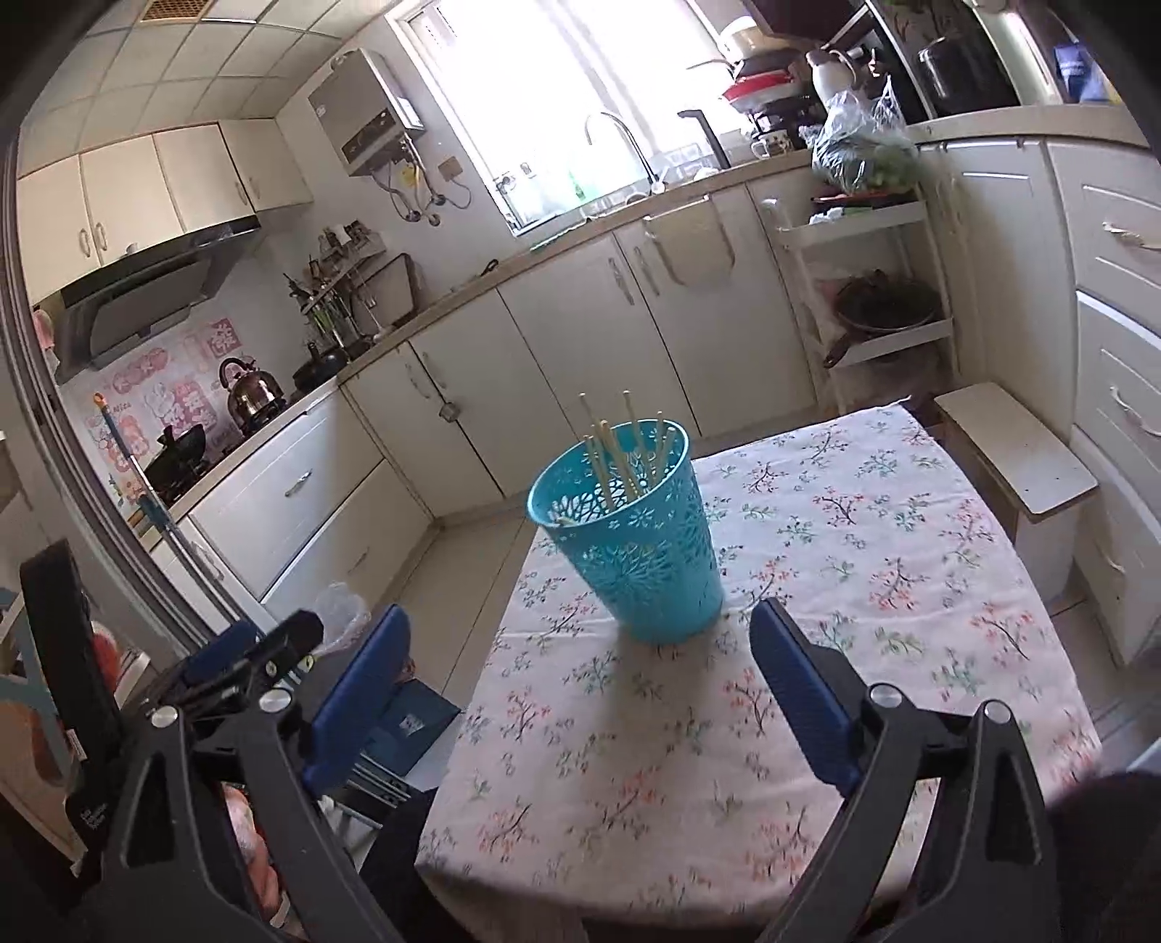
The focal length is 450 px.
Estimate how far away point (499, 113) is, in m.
1.308
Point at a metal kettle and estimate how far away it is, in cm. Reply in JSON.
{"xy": [255, 400], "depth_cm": 133.1}
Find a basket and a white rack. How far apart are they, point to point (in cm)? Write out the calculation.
Basket: pixel (646, 558), depth ≈ 30.6 cm
White rack: pixel (792, 237), depth ≈ 71.6 cm
Difference across the image ≈ 65.9 cm
Depth difference = 71.6 - 30.6 = 41.0 cm
Straight-line distance = √(difference across the image² + depth difference²) = √(65.9² + 41.0²) = 77.6 cm
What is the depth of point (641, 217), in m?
0.980
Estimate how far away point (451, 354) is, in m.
1.326
